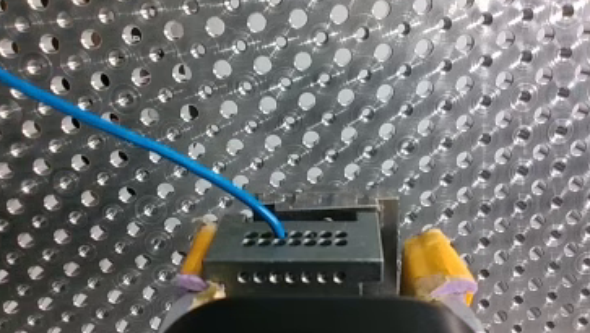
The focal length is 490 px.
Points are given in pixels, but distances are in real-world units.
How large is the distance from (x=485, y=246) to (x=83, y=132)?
8.83 inches

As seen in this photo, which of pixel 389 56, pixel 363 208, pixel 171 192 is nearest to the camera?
pixel 363 208

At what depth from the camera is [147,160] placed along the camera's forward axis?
0.259m

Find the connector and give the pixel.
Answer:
(309,244)

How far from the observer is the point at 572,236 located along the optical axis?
0.270 m

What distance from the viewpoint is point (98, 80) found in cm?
24.7

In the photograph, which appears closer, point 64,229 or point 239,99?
point 239,99

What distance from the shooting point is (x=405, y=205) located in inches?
10.45

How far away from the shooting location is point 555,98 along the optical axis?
0.247 metres

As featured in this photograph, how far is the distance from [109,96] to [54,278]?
0.363 ft

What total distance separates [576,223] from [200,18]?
228mm

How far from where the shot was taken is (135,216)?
0.269 m

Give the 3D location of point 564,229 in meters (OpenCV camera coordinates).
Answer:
(0.151, 0.035, 0.269)

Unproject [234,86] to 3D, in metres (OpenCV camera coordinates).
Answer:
(-0.030, -0.040, 0.247)

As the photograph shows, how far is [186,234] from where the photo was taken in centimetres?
27.2

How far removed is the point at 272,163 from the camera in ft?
0.849

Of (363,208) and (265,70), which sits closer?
(363,208)

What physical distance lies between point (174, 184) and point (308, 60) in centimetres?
9.6
